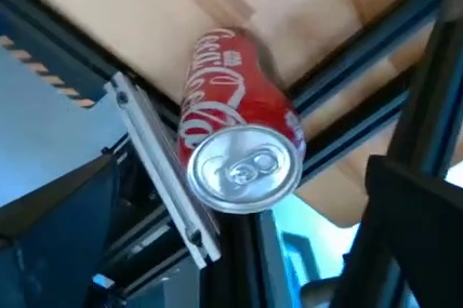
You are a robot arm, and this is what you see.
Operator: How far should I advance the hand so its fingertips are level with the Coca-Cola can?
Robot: About 0.052 m.
